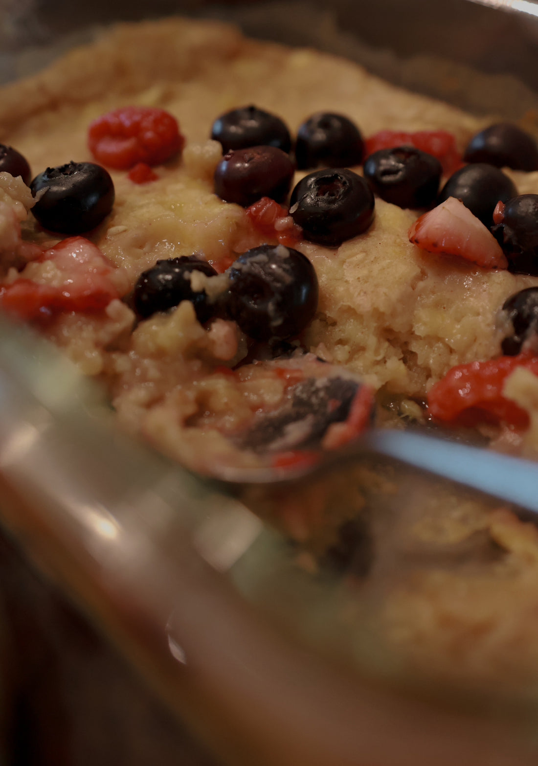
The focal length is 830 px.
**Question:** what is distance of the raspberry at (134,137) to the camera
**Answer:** Approximately 17.6 cm

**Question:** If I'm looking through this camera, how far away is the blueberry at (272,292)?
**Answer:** Approximately 13.3 cm

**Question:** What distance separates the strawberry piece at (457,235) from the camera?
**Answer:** Approximately 14.4 cm

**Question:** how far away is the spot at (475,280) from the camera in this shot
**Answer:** Approximately 14.6 cm

